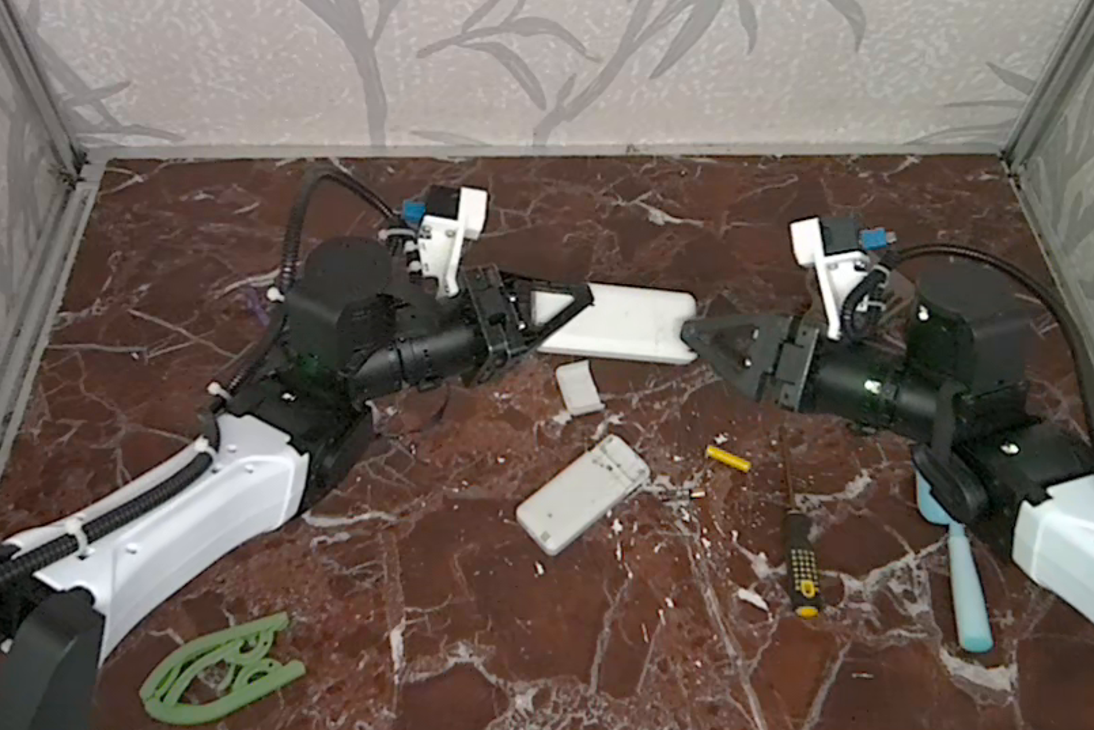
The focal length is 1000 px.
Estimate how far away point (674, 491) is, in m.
0.95
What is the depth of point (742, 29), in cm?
116.1
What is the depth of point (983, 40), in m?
1.18
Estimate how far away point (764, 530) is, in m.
0.94
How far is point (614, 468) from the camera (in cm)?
96.1
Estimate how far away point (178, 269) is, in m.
1.14
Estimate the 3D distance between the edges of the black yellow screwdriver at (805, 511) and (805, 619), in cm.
10.5
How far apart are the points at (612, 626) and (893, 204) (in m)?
0.63
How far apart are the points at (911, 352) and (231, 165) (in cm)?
87.0
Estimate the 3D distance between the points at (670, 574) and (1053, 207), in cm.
71.8
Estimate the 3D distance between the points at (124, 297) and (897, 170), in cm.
93.3
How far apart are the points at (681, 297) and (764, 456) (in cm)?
28.8
